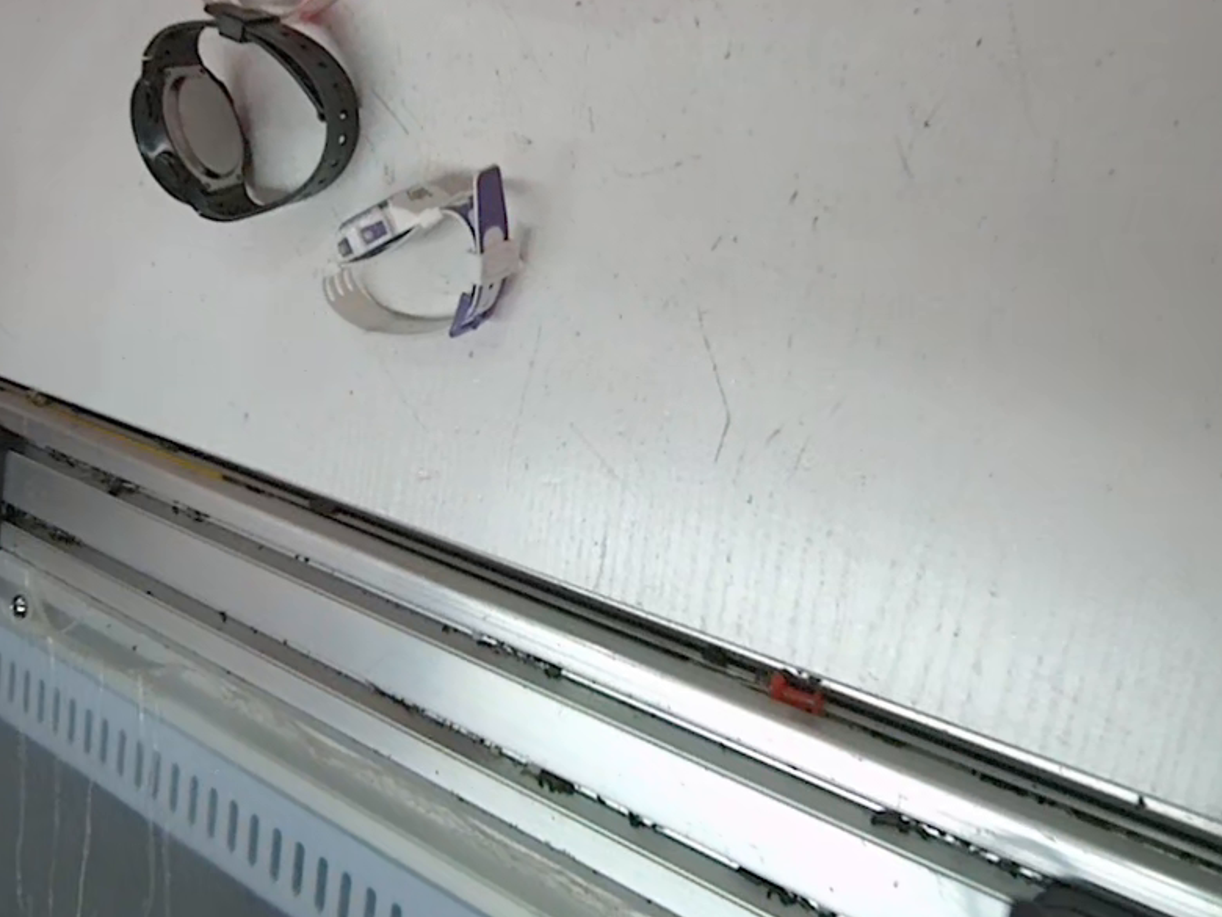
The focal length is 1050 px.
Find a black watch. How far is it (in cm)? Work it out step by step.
Location: (185, 126)
Edges: (142, 159), (338, 61)
Apparent size = √((338 - 142)² + (159 - 61)²) = 219 px
Physical size ≈ 6.9 cm
Distance = focal length × physical size / apparent size = 1050 × 6.9 / 219 = 33.1 cm
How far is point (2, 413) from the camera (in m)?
0.454
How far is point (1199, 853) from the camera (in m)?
0.224
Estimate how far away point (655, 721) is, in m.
0.294
